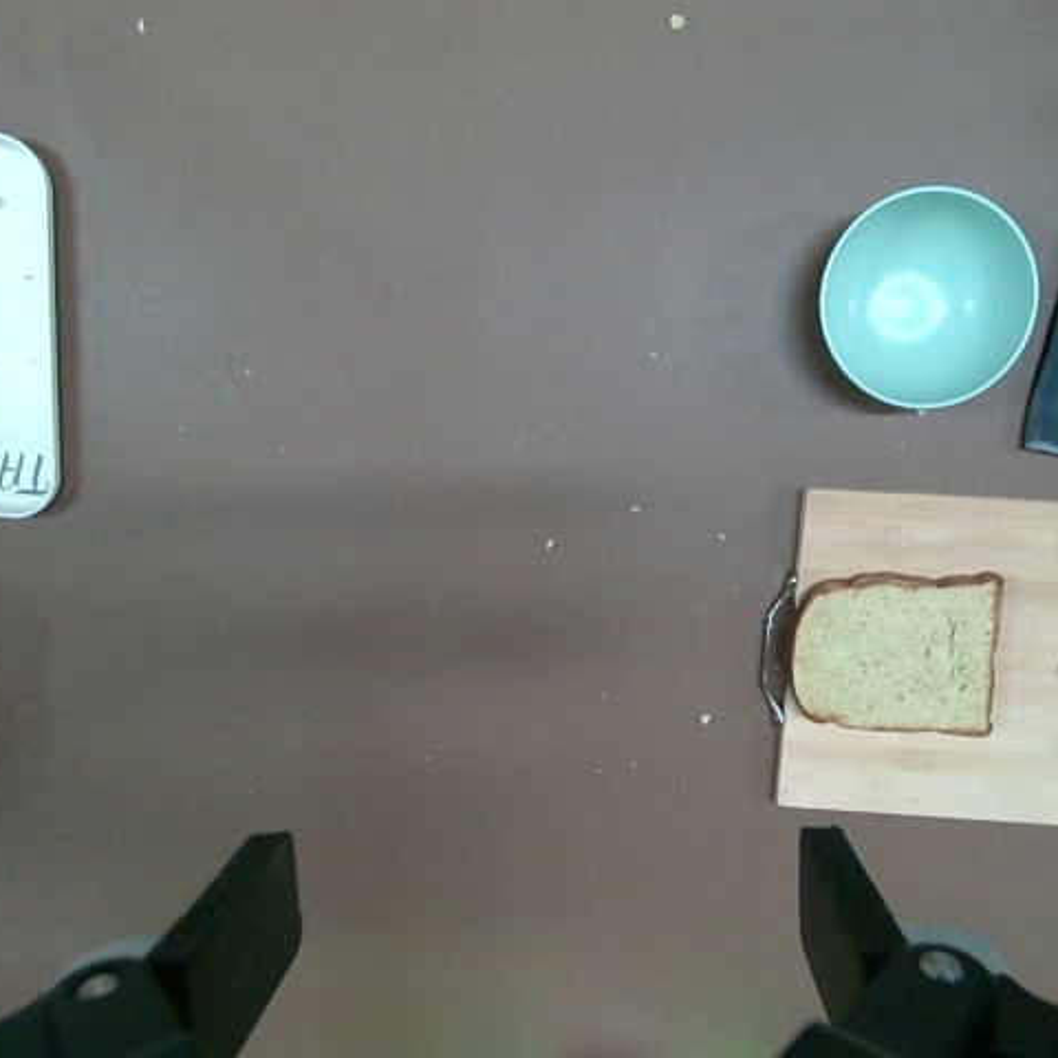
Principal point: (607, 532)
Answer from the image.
Output the position of the slice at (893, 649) relative to the camera: x, y, z in millimeters, axes x forward, y left, z up.
(603, -203, -83)
